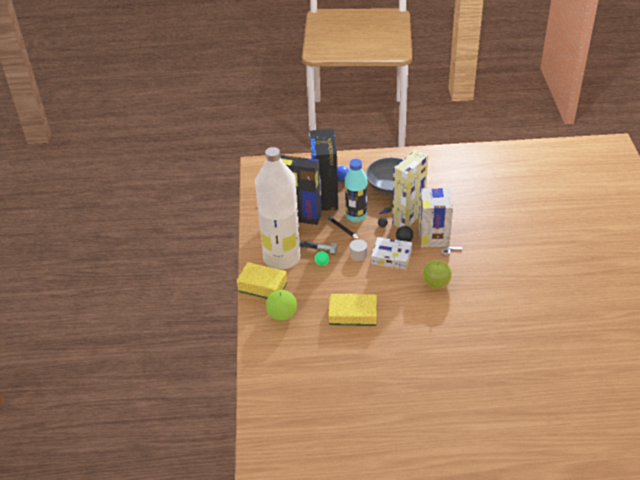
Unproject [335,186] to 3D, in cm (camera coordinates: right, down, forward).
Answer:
(3.8, -13.0, 216.6)

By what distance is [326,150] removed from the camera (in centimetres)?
210.9

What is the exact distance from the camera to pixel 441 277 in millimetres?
1971

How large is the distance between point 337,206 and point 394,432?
667 mm

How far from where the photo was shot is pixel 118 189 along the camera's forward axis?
371.8 cm

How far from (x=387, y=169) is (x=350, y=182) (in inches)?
8.90

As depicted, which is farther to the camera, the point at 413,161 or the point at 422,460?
the point at 413,161

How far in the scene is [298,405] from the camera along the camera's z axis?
179.1 centimetres

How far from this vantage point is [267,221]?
197.8cm

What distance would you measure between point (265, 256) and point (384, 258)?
27.6 centimetres

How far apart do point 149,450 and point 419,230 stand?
3.966 ft

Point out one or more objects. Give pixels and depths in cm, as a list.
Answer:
- sponge [353,309]: 193.3 cm
- bottle [277,212]: 195.3 cm

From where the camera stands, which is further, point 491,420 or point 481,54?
point 481,54

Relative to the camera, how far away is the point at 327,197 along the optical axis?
2.188 m

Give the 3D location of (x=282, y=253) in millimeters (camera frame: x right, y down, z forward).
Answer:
(-86, 31, 2039)

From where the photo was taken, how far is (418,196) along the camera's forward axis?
213.6 cm

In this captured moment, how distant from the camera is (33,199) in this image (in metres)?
3.689

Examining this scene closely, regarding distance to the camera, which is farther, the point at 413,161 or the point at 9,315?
the point at 9,315
